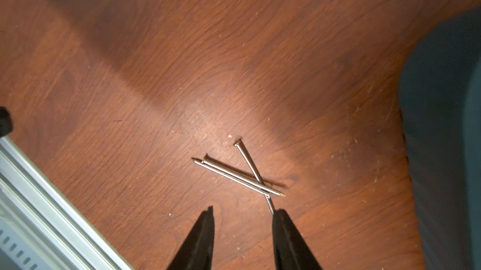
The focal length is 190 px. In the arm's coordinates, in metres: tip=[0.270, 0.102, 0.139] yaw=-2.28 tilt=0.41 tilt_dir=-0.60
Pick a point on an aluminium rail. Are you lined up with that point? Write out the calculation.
Aluminium rail: pixel (40, 196)
Going straight down, the gripper lands at: (254, 157)
Error right in the image ≈ -0.274 m
Error up in the image ≈ -0.056 m
Image right, in the arm's axes = (cos(yaw), sin(yaw)) = (cos(-2.28), sin(-2.28)) = (-0.651, -0.759)
Image up, in the arm's axes = (-sin(yaw), cos(yaw)) = (0.759, -0.651)
Move = error right · image right + error up · image up = -0.274 · (-0.651, -0.759) + (-0.056) · (0.759, -0.651) = (0.136, 0.244) m
Goal = tip + move = (0.270, 0.102) + (0.136, 0.244) = (0.406, 0.346) m
Distance to move = √(0.136² + 0.244²) = 0.279 m
Lined up (within 0.02 m)? 0.279 ≥ 0.02, so no
